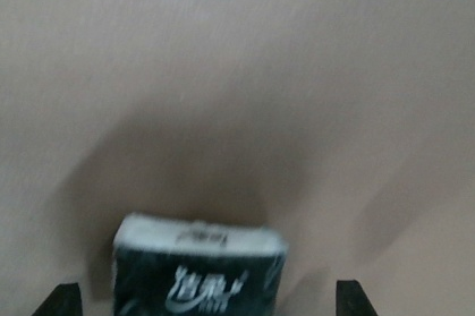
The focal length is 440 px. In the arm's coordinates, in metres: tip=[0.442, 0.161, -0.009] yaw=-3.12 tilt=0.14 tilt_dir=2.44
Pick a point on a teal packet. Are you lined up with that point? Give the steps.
Teal packet: pixel (196, 282)
Going straight down, the gripper lands at: (209, 290)
Offset right in the picture ~ -0.006 m
Offset up in the picture ~ 0.021 m
Picture right, in the arm's axes = (cos(yaw), sin(yaw)) = (cos(-3.12), sin(-3.12)) = (-1.000, -0.022)
Picture up, in the arm's axes = (-sin(yaw), cos(yaw)) = (0.022, -1.000)
Move = offset right * picture right + offset up * picture up = -0.006 * (-1.000, -0.022) + 0.021 * (0.022, -1.000) = (0.006, -0.021) m
Goal = tip + move = (0.442, 0.161) + (0.006, -0.021) = (0.448, 0.140) m
Distance to move = sqrt(0.006**2 + (-0.021)**2) = 0.022 m
Lined up (within 0.02 m)? 0.022 >= 0.02, so no
